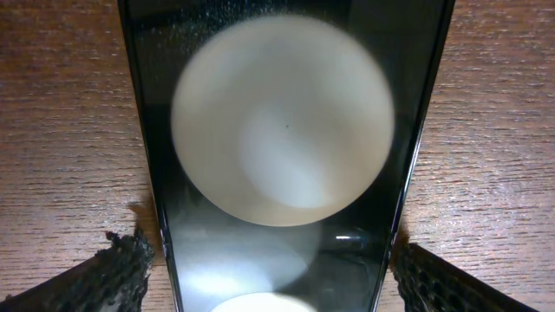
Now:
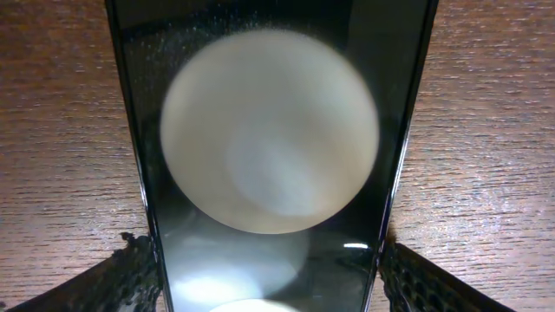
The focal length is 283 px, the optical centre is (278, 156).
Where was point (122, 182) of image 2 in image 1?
[135, 173]
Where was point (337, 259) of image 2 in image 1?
[348, 252]
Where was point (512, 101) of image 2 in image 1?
[535, 94]
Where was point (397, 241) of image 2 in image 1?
[411, 237]
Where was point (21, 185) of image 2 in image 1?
[31, 176]
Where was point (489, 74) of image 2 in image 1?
[513, 66]
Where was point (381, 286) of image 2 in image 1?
[395, 283]
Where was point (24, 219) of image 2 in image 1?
[34, 211]
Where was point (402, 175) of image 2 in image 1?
[419, 168]
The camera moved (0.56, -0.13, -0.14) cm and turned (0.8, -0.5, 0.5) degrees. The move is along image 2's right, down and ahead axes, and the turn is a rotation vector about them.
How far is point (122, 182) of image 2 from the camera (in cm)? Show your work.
In image 1: (135, 173)
Lens distortion: small
Corrected for the turn = (135, 173) rotated by (-0.8, 0.5, -0.5) degrees = (138, 178)
Shift in x = 138 - 122 = 16 px
Pixels from centre = 138 - 278 = -140 px
Depth = (focal length * move right - pixels from centre * move ahead) / shift = (283 * 0.56 - (-140) * (-0.14)) / 16 = (158.48 - 19.6) / 16 = 138.88 / 16 = 8.7 cm
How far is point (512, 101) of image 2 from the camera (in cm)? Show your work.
In image 1: (535, 94)
Lens distortion: small
Corrected for the turn = (535, 94) rotated by (-0.8, 0.5, -0.5) degrees = (538, 95)
Shift in x = 538 - 512 = 26 px
Pixels from centre = 538 - 278 = 260 px
Depth = (focal length * move right - pixels from centre * move ahead) / shift = (283 * 0.56 - 260 * (-0.14)) / 26 = (158.48 - (-36.4)) / 26 = 194.88 / 26 = 7.5 cm
